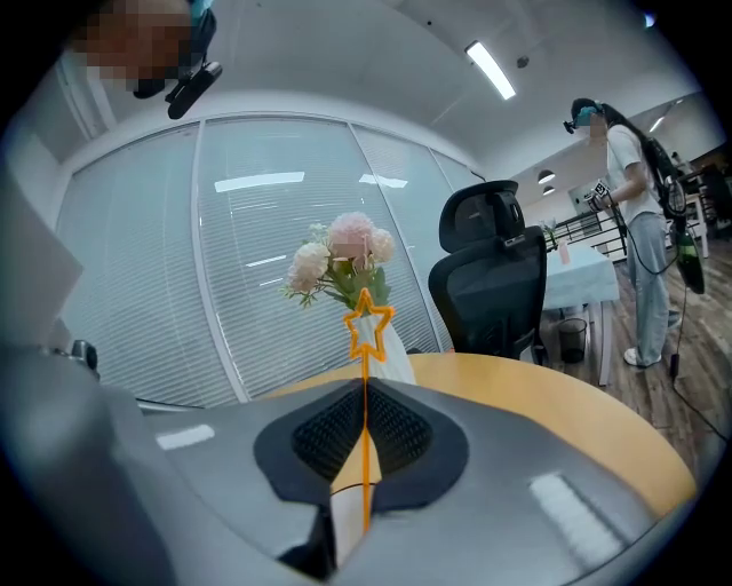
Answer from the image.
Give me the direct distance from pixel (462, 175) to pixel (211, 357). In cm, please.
Straight line: 314.3 cm.
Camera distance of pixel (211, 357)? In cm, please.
Estimated at 52.0 cm.
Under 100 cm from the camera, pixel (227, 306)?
yes
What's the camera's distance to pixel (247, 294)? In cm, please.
Pixel (247, 294) sits about 63.7 cm away.
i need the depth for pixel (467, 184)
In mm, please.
Pixel (467, 184) sits about 2003 mm away.
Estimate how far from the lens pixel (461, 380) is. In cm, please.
I'd say 32.4 cm.
